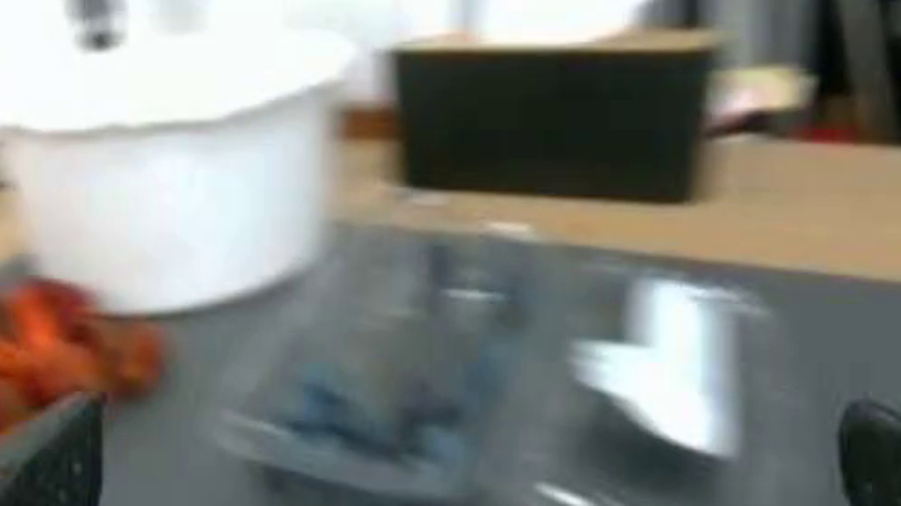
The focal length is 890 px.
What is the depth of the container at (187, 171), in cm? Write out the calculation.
Physical size ≈ 17.7 cm
Endpoints: (17, 183), (329, 162)
Apparent size = sqrt((329 - 17)^2 + (183 - 162)^2) = 313 px
Depth = focal length * physical size / apparent size = 890 * 17.7 / 313 = 50.3 cm
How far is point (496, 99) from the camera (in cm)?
61.7
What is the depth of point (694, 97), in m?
0.566
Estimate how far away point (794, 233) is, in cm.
54.3
